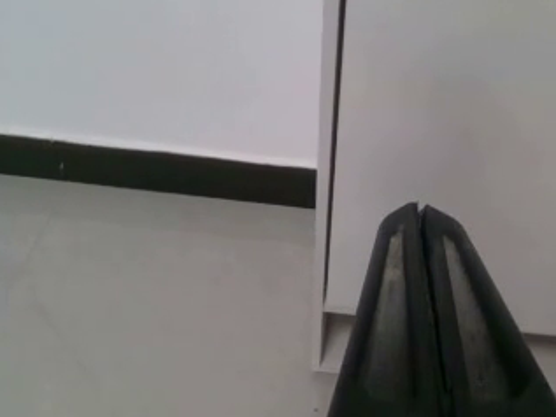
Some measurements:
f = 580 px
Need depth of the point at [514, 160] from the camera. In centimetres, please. 42.0 centimetres
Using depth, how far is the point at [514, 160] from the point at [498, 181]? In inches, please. 0.9 inches
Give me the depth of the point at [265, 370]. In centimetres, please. 71.1 centimetres
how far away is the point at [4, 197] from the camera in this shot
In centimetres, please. 90.2 centimetres
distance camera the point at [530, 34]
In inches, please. 13.8 inches
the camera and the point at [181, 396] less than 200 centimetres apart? Yes
